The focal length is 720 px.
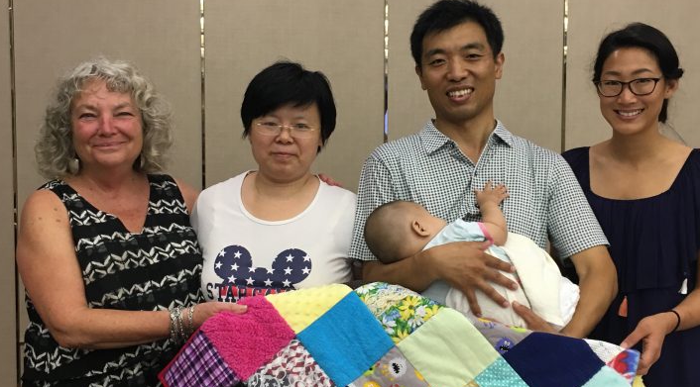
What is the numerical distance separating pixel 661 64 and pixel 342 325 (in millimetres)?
1209

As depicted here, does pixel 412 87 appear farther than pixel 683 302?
Yes

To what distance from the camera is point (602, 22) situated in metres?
3.36

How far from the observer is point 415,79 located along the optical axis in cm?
333

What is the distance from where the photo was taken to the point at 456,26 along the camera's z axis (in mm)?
2120

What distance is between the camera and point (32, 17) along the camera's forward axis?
10.6ft

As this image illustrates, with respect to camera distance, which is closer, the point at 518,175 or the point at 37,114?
the point at 518,175

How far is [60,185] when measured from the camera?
203cm

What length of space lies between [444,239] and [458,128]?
0.41 metres

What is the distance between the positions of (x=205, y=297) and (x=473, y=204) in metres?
0.80

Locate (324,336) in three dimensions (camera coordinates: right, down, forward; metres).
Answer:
(-0.06, 0.34, 1.75)

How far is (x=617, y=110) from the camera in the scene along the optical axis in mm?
2152

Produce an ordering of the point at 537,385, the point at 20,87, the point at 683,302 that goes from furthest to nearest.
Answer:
the point at 20,87 > the point at 683,302 > the point at 537,385

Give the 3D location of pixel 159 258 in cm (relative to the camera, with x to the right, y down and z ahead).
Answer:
(-53, 18, 203)

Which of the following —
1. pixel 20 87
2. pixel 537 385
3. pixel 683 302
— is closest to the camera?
pixel 537 385

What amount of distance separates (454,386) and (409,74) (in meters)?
1.94

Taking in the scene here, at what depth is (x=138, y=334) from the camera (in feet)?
6.21

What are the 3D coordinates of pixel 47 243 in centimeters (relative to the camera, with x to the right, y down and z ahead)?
(-79, 13, 191)

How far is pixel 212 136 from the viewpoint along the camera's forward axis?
3.30m

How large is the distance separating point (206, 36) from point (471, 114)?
1.58m

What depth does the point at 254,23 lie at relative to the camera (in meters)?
3.26

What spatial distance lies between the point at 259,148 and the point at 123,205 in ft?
1.39

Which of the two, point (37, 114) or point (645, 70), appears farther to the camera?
point (37, 114)
